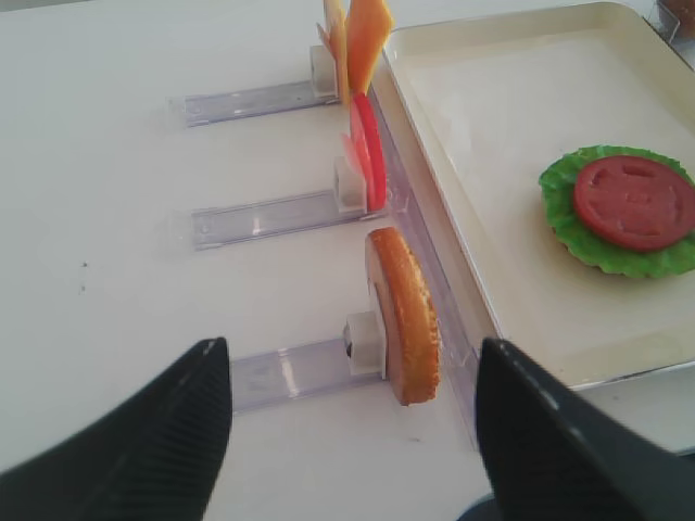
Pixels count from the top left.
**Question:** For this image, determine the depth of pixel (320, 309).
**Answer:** roughly 361 mm

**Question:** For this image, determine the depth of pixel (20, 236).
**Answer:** roughly 415 mm

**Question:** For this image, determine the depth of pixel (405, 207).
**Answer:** roughly 405 mm

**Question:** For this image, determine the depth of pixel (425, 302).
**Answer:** roughly 252 mm

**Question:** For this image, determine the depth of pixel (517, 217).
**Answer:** roughly 396 mm

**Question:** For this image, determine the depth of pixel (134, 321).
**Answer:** roughly 364 mm

